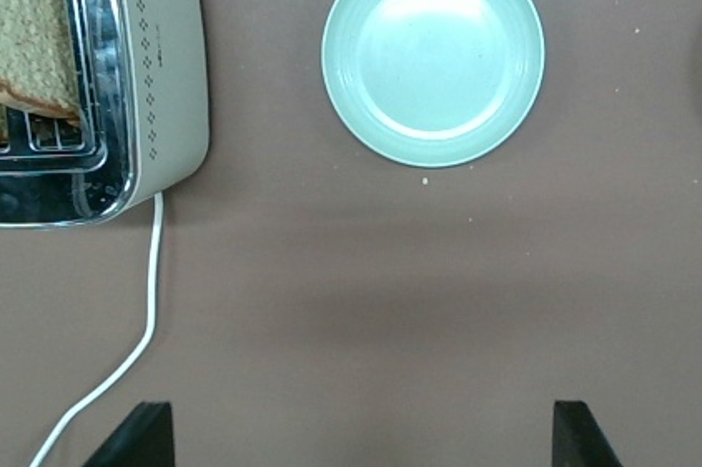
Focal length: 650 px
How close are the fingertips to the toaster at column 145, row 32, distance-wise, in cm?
37.9 cm
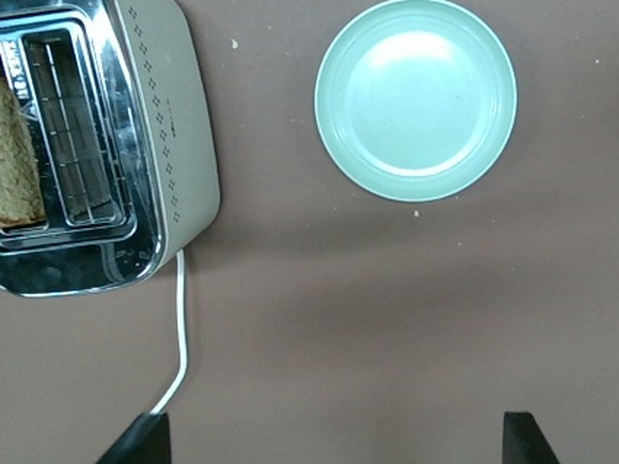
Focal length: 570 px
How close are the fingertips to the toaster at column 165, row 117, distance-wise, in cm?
35.0 cm
